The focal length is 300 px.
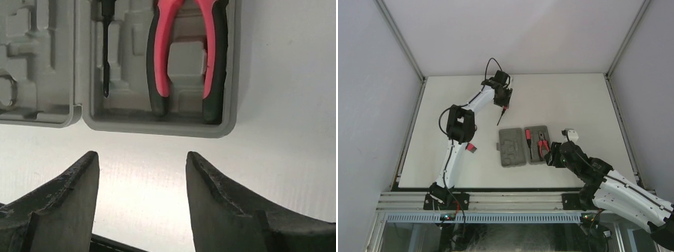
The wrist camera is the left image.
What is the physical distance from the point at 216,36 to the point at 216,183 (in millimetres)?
129

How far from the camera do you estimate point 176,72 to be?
0.715ft

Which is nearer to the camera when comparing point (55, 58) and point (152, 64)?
point (152, 64)

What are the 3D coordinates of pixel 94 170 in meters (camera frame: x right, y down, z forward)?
(-0.032, 0.019, 0.129)

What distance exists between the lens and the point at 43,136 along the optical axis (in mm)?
285

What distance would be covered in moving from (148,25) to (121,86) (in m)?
0.052

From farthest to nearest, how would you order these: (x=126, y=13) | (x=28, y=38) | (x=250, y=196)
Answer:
1. (x=28, y=38)
2. (x=126, y=13)
3. (x=250, y=196)

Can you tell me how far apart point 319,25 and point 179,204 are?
0.165m

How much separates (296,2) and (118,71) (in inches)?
5.39

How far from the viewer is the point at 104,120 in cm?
23.7

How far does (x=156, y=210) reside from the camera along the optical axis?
25.4 cm

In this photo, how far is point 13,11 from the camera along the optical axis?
10.64 inches

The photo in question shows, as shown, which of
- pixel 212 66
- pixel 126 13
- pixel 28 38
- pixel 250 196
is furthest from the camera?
pixel 28 38

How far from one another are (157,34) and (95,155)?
115 mm

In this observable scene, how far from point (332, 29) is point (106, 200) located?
0.220 meters

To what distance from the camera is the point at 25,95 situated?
0.913ft

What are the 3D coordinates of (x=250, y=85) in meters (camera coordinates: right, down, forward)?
(0.060, -0.029, 0.223)

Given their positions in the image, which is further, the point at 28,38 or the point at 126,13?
the point at 28,38

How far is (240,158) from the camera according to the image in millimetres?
230

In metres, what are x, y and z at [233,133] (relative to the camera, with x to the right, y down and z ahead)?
(0.048, 0.006, 0.230)

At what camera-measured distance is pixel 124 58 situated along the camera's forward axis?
239 mm

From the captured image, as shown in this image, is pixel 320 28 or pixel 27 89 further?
pixel 27 89

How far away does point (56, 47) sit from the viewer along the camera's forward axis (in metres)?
0.265
